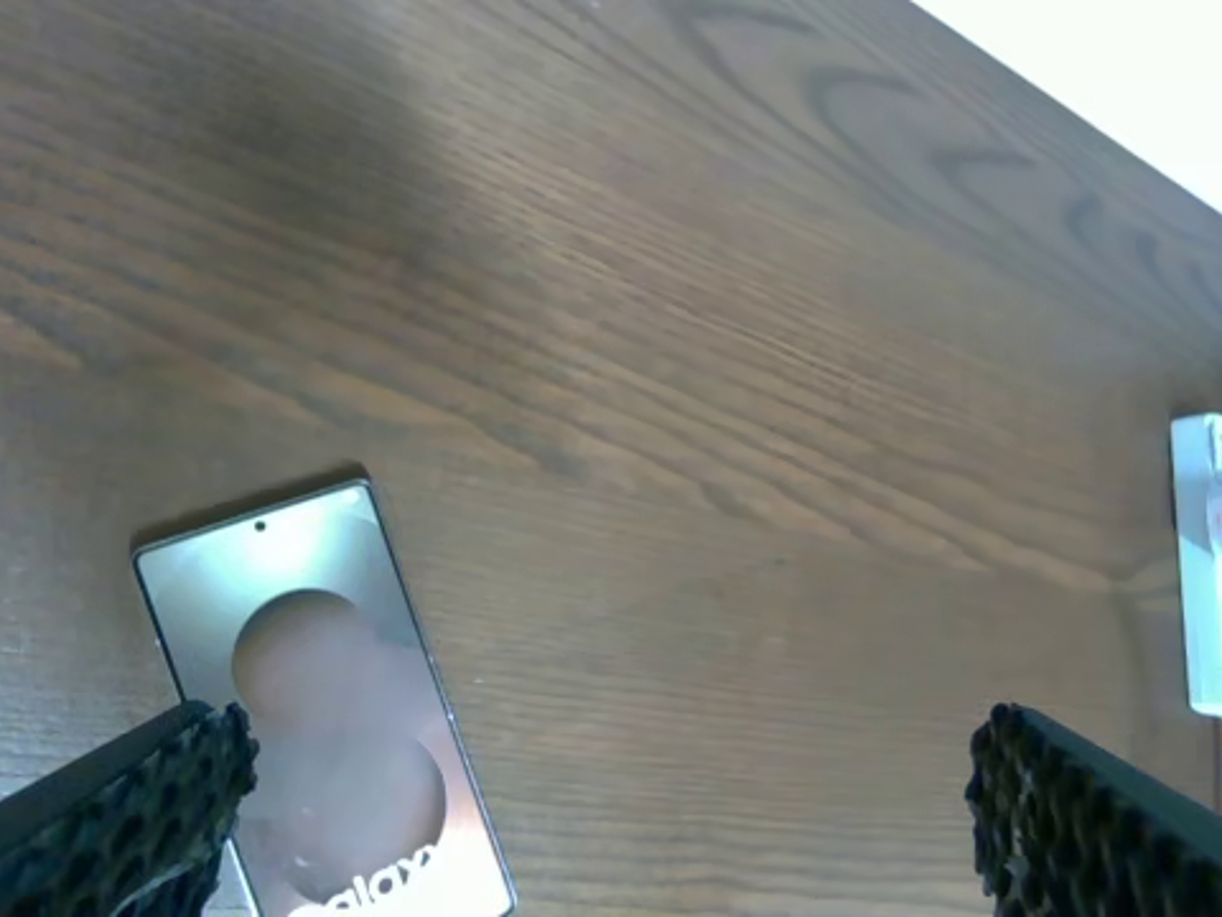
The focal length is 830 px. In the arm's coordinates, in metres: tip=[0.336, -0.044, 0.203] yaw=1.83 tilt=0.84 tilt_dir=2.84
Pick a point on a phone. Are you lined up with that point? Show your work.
Phone: at (286, 622)
Going straight down, the gripper lands at: (280, 682)
Offset right in the picture ≈ 0.000 m
Offset up in the picture ≈ 0.019 m
Picture right, in the arm's axes = (cos(yaw), sin(yaw)) = (cos(1.83), sin(1.83)) = (-0.256, 0.967)
Picture up, in the arm's axes = (-sin(yaw), cos(yaw)) = (-0.967, -0.256)
Move = offset right × picture right + offset up × picture up = 0.000 × (-0.256, 0.967) + 0.019 × (-0.967, -0.256) = (-0.018, -0.005) m
Target = tip + move = (0.336, -0.044) + (-0.018, -0.005) = (0.318, -0.049) m
Distance to move = √((-0.018)² + (-0.005)²) = 0.019 m
Lined up (within 0.02 m)? 0.019 < 0.02, so yes
